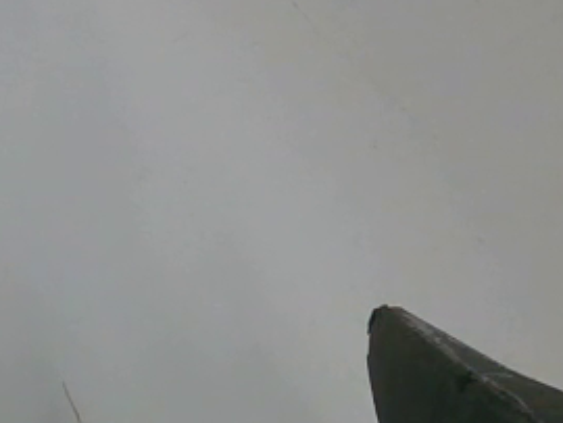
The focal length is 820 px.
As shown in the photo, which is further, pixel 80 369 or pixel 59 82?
pixel 59 82

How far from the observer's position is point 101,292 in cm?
37.4

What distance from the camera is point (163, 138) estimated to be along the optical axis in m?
0.403

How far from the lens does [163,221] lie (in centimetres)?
38.6

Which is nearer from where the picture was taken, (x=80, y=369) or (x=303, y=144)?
(x=80, y=369)

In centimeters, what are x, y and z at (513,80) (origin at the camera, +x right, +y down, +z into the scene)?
(10.5, -6.0, 40.1)

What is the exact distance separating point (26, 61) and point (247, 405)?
0.720 feet

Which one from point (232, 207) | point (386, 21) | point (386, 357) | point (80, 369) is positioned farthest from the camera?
point (386, 21)

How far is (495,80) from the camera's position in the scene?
0.402 m

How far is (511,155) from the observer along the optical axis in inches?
15.23

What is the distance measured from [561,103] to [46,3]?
0.876ft

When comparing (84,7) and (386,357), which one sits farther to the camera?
(84,7)

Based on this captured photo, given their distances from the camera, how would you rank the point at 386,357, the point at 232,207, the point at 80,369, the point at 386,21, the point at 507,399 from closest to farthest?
the point at 507,399 < the point at 386,357 < the point at 80,369 < the point at 232,207 < the point at 386,21

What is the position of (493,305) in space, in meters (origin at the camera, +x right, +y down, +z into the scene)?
(0.087, 0.040, 0.361)

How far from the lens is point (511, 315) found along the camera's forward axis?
0.359m

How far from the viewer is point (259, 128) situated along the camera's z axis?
1.318 ft

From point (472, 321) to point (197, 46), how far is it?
0.191 metres

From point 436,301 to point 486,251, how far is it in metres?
0.031

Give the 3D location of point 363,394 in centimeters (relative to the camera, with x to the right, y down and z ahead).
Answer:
(3.3, 7.7, 35.0)

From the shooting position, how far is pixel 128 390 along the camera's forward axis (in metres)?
0.356

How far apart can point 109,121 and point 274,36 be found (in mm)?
94

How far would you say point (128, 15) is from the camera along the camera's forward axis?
43.4 centimetres

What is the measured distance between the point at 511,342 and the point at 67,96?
243 millimetres
